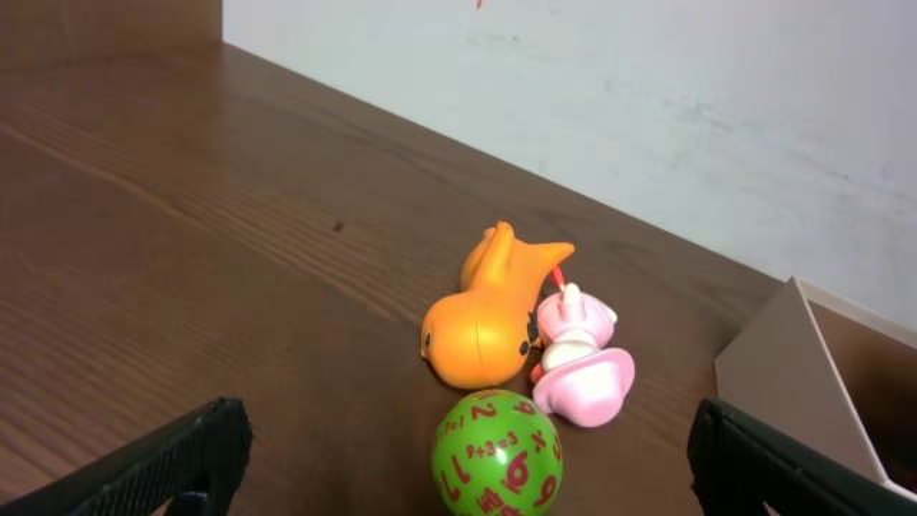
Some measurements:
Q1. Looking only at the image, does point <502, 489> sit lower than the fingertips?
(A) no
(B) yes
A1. (B)

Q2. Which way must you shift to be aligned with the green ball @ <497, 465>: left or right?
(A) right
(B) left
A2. (A)

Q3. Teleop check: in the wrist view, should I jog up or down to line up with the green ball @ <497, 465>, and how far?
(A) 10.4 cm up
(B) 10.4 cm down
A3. (B)

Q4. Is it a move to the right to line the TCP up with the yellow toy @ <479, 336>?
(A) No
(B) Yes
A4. (B)

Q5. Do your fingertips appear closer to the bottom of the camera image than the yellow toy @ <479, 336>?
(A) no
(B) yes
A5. (B)

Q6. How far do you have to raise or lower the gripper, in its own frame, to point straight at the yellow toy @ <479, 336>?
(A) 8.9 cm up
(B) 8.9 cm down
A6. (B)

